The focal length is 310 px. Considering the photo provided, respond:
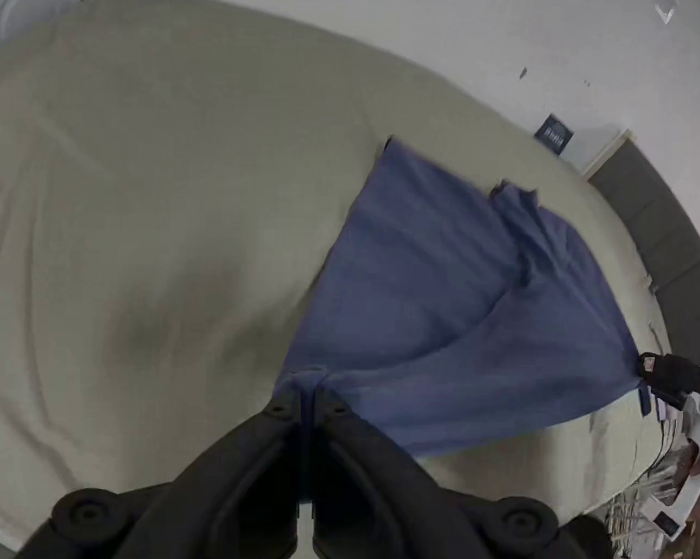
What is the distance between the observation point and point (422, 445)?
0.213 m

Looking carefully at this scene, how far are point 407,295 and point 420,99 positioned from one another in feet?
1.752

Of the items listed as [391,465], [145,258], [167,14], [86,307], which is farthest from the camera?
[167,14]

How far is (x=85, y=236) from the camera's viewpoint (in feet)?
0.565

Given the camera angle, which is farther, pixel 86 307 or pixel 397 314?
pixel 397 314

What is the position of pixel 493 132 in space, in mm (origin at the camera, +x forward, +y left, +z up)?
(713, -397, 384)

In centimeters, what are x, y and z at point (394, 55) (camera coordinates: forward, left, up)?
(80.3, -16.6, 70.4)

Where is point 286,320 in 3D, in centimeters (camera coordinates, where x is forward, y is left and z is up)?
(21.8, 4.5, -3.0)

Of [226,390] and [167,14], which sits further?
[167,14]

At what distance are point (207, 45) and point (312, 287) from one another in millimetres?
487

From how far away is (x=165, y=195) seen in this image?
221 mm

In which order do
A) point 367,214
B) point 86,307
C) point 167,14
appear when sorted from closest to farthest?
point 86,307 < point 367,214 < point 167,14

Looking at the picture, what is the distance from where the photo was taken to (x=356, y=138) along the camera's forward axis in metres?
0.379

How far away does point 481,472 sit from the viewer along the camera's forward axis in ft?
0.751

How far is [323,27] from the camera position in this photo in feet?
2.505

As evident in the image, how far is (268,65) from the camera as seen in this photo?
1.352 feet

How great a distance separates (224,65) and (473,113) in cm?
67.0

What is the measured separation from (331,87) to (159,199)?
365mm

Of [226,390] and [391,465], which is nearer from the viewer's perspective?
[391,465]

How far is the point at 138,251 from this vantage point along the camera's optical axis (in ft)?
0.620

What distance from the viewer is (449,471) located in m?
0.216

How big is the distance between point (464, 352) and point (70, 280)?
1.054ft

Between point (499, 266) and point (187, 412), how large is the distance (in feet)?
1.146
